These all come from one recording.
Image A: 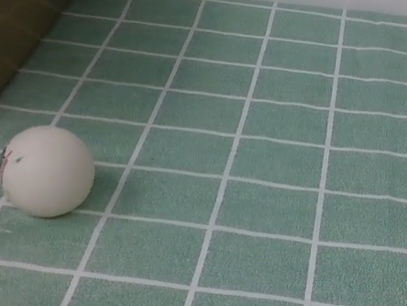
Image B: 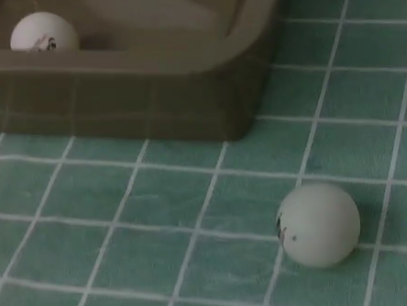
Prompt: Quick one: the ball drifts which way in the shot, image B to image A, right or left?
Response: left

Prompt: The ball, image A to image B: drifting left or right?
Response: right

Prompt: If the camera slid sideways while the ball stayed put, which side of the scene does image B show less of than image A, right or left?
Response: right

